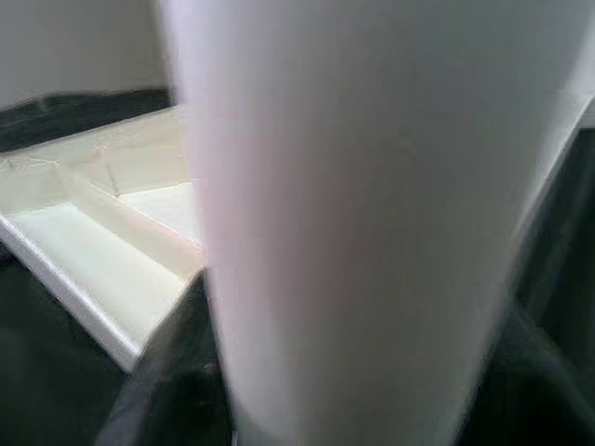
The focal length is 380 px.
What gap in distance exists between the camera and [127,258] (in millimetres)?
216

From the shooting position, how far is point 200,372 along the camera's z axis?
57mm

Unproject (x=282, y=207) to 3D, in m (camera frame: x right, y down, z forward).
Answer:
(-0.002, -0.002, 0.058)

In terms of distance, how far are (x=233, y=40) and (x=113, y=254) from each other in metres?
0.197

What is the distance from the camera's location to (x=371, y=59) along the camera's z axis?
0.162 feet

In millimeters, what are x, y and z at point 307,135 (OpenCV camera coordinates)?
(2, -12, 54)

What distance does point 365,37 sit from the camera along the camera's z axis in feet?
0.159

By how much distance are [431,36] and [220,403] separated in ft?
0.208

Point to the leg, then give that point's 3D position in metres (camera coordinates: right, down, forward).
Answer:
[354, 213], at (0.008, -0.001, 0.054)

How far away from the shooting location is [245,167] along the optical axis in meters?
0.061

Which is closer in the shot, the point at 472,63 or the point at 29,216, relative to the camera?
the point at 472,63

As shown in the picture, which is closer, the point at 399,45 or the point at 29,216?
the point at 399,45

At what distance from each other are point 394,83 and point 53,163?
0.281 m

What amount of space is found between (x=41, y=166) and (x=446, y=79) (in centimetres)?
28.6

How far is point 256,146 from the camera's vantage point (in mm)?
58

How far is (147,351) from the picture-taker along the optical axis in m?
0.061

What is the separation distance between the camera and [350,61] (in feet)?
0.163
